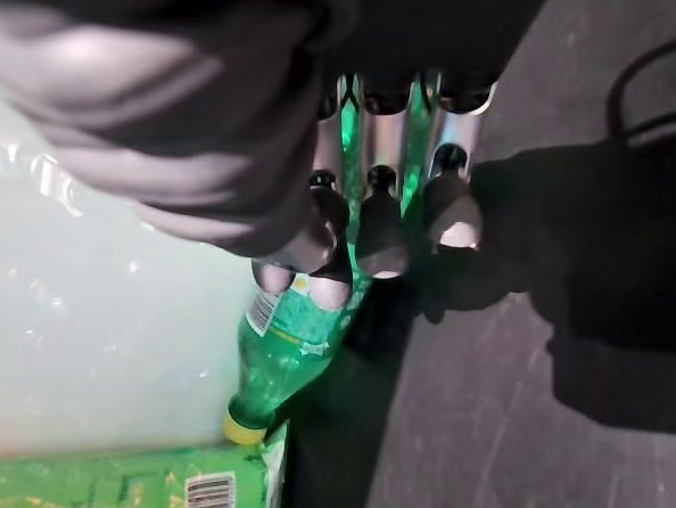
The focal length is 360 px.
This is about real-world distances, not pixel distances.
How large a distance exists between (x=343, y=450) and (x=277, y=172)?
18.5 centimetres

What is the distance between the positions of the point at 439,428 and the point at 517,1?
15.9 centimetres

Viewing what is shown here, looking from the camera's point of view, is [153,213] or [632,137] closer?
[153,213]

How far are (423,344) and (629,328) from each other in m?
0.080

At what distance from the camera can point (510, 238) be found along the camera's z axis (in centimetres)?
16.5

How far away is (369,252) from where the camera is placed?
0.113m

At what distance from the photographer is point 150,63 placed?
39 mm

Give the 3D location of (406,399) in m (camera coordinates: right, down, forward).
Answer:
(0.034, 0.073, 0.179)

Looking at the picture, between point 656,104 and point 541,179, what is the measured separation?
0.044m

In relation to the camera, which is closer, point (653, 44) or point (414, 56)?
point (414, 56)

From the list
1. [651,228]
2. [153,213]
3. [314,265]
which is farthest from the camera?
[651,228]

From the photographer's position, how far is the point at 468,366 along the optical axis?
0.533 feet

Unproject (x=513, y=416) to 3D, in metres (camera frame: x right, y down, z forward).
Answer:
(0.071, 0.066, 0.146)

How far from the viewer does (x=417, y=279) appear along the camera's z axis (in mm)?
191

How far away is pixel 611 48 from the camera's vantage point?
0.516 feet

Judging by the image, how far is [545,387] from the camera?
0.141 metres

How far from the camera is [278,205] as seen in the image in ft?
0.220
